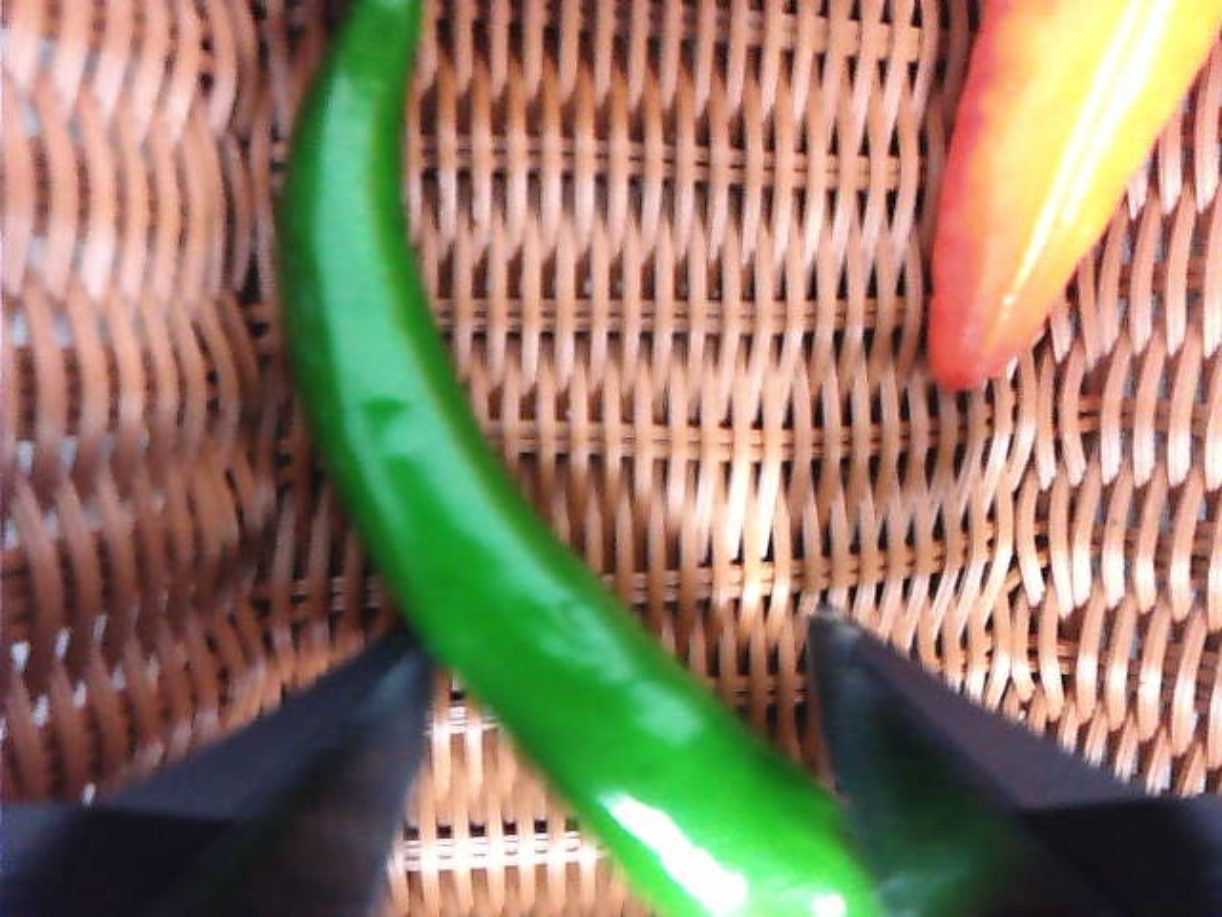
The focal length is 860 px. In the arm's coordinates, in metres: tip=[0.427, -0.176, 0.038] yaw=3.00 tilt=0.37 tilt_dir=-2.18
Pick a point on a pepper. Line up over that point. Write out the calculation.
Pepper: pixel (457, 554)
Going straight down, the gripper lands at: (624, 635)
Offset right in the picture: about -0.024 m
Offset up in the picture: about 0.016 m
Picture right, in the arm's axes = (cos(yaw), sin(yaw)) = (cos(3.00), sin(3.00)) = (-0.990, 0.141)
Picture up, in the arm's axes = (-sin(yaw), cos(yaw)) = (-0.141, -0.990)
Move = offset right * picture right + offset up * picture up = -0.024 * (-0.990, 0.141) + 0.016 * (-0.141, -0.990) = (0.022, -0.019) m
New position = tip + move = (0.427, -0.176) + (0.022, -0.019) = (0.449, -0.195) m
Length of the move = sqrt(0.022^2 + (-0.019)^2) = 0.029 m
Already lined up (within 0.02 m)? 0.029 >= 0.02, so no
